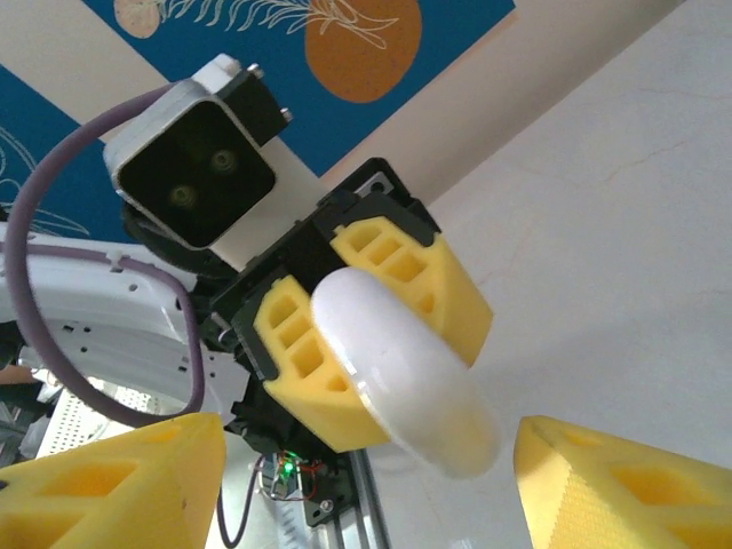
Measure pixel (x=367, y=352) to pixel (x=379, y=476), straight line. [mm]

441 mm

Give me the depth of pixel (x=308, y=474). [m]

0.530 m

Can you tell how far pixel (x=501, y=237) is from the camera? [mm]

571 mm

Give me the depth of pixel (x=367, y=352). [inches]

3.7 in

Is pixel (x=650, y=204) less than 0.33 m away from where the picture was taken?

No

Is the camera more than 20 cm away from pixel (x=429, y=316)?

No

